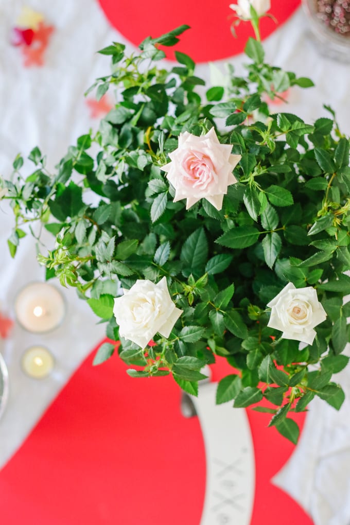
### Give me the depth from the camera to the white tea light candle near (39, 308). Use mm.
Roughly 859 mm.

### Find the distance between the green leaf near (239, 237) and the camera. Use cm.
Roughly 58.0 cm.

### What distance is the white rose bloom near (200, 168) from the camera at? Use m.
Roughly 0.502 m.

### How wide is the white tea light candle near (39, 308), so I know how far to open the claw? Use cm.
Roughly 5.9 cm.

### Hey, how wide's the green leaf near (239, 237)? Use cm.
Roughly 1.8 cm.

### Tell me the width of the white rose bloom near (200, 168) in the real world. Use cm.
Roughly 5.5 cm.

